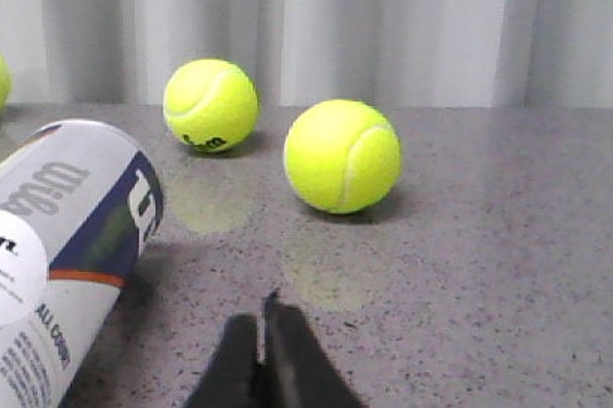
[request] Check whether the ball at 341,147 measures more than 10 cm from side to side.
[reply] No.
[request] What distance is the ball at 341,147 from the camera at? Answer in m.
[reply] 0.403 m.
